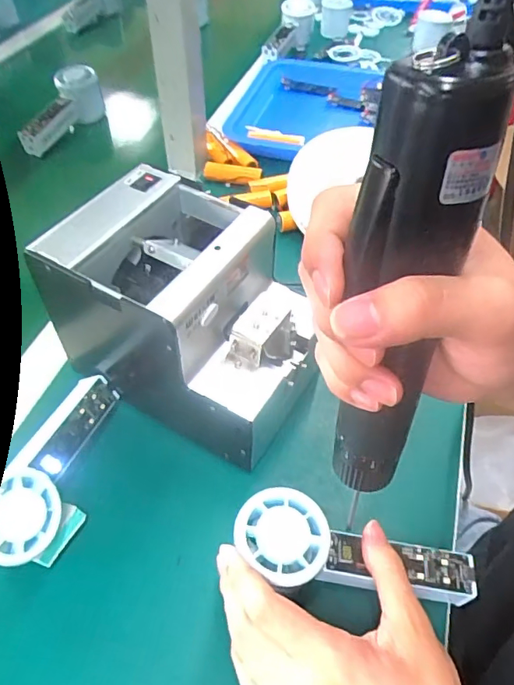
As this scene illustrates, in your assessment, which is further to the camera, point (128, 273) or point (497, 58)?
point (128, 273)

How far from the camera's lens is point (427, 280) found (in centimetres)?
16.3

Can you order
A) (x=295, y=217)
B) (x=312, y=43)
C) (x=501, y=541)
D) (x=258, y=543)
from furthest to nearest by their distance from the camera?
(x=312, y=43) > (x=295, y=217) > (x=501, y=541) > (x=258, y=543)

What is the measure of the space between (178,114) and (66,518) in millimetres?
474

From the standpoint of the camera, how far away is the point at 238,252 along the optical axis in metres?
0.343

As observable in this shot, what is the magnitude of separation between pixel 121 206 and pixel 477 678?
1.359 feet

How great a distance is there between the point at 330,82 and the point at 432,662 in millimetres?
777

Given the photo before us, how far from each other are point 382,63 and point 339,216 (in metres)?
0.819

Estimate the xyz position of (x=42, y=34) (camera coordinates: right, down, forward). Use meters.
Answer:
(-0.397, -0.570, 0.936)

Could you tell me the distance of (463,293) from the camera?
163 mm

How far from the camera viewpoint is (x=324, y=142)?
1.916 ft

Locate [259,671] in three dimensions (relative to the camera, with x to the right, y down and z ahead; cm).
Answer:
(0.2, 18.2, 27.9)

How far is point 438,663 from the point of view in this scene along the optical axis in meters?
0.266

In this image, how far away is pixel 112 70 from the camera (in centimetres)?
109.5

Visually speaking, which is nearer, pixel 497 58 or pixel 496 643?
pixel 497 58

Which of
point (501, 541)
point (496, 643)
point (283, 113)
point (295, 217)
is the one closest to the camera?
point (496, 643)

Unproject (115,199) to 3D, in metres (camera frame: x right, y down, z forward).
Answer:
(-0.104, -0.105, 0.371)

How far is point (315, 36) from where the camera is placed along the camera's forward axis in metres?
0.901

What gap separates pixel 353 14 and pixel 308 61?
25.6cm

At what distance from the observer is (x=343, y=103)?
30.11 inches

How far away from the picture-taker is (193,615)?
1.103ft

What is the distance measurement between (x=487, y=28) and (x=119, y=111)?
4.046 ft

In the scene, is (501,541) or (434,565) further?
(501,541)
